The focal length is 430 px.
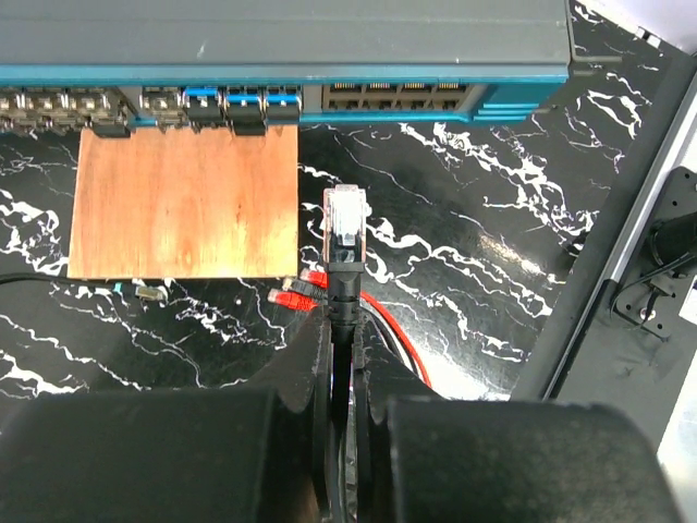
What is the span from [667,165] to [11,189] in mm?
734

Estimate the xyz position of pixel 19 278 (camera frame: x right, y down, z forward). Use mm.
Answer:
(-324, 13, 411)

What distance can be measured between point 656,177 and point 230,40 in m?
0.543

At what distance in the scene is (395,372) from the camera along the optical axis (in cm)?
9.2

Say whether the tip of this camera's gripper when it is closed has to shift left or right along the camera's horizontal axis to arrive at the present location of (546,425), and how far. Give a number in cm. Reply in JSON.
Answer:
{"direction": "right", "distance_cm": 1.7}

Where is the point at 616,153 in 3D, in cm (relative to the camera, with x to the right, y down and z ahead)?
(31.9, -13.4, 50.3)

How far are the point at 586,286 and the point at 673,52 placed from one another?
0.339 metres

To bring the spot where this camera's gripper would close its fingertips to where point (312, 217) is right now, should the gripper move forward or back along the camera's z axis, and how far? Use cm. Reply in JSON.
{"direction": "forward", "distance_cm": 30.3}

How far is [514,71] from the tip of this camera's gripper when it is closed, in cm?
11.0

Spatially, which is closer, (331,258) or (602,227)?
(331,258)

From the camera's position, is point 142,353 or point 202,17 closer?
point 202,17

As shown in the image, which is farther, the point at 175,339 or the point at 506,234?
the point at 506,234

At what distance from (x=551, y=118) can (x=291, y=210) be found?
330 mm

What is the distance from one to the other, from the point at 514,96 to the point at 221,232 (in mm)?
326

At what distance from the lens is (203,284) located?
1.409 ft

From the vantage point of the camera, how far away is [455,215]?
0.469 m

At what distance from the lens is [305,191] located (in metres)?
0.457

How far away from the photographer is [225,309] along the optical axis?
0.427 meters

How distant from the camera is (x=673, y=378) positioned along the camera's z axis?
17.92 inches

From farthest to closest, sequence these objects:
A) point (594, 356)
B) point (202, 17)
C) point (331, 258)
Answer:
point (594, 356) > point (202, 17) > point (331, 258)

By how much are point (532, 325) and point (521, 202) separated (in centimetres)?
13.8

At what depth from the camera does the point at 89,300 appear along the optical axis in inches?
16.41

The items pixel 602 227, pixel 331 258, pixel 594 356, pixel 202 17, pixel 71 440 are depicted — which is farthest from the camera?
pixel 602 227

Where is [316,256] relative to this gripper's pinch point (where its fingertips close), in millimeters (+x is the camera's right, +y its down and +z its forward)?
(-33, -29, 296)

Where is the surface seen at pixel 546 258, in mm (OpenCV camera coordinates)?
(218, -7, 470)

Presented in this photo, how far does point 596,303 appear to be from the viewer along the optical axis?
0.468 meters

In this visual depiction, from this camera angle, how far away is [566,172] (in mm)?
491
